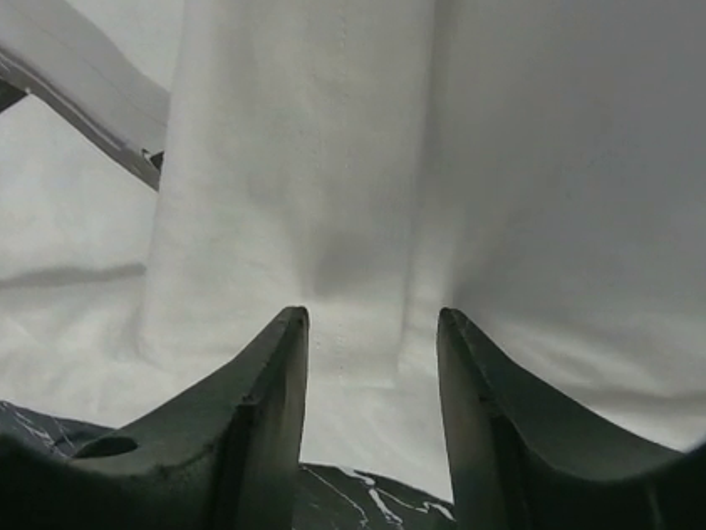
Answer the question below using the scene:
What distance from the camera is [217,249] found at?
0.512 feet

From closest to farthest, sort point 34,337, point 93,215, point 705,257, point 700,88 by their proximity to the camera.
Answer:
1. point 700,88
2. point 705,257
3. point 93,215
4. point 34,337

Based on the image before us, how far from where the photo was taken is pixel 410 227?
5.49 inches

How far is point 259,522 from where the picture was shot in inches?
3.44

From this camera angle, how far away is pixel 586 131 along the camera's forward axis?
0.358ft

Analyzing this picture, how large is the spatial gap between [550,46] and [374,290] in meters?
0.072

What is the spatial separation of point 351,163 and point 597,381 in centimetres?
7.5

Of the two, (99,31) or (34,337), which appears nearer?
(99,31)

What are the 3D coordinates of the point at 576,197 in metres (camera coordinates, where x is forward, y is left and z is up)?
(0.120, -0.042, 0.013)

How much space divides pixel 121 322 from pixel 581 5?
18.7cm

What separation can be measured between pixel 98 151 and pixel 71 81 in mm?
21

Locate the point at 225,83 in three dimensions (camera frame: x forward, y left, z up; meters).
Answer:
(0.126, 0.024, 0.035)

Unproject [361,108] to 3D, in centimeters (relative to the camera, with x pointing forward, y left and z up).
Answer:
(12.3, -0.2, 3.0)

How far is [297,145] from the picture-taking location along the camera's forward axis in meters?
0.132

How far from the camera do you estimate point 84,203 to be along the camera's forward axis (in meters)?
0.196

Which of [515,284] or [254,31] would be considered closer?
[254,31]

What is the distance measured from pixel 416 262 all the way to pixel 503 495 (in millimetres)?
78

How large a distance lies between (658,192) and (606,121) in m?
0.017

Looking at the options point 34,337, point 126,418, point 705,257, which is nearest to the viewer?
point 705,257

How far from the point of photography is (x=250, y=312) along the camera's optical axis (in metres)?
0.171

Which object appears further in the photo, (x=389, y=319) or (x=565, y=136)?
(x=389, y=319)

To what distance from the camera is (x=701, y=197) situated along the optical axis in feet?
0.357

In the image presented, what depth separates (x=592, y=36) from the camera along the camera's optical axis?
9.5cm
